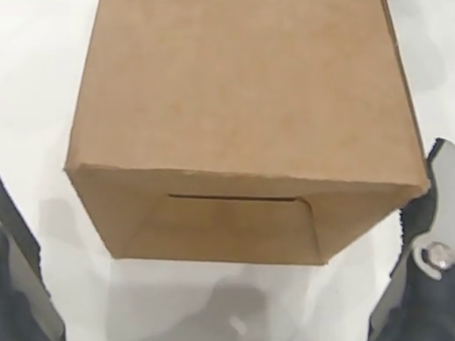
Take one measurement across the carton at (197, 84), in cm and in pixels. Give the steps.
Real span ≈ 7.7 cm
Edges: (81, 80), (409, 92)
Apparent span = √((409 − 81)² + (92 − 80)²) = 328 px
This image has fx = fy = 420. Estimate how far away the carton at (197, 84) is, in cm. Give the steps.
Depth = focal length × real span / apparent span = 420 × 7.7 / 328 = 9.9 cm
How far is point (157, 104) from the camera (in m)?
0.09
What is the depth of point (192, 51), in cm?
10.3
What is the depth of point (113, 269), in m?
0.15
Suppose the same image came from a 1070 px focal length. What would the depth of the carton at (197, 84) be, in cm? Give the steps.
Depth = focal length × real span / apparent span = 1070 × 7.7 / 328 = 25.1 cm
